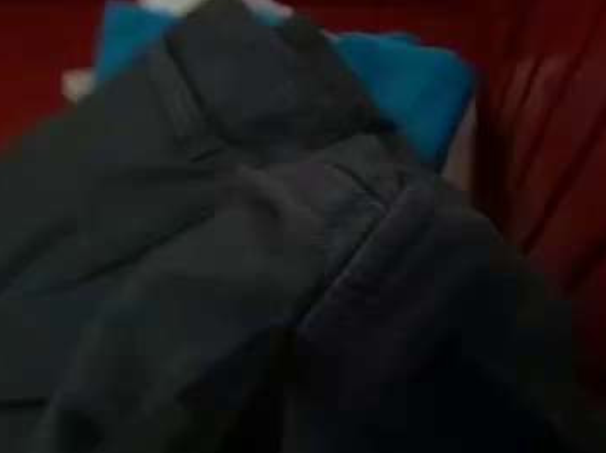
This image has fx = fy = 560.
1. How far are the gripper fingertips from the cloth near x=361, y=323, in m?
0.007 meters
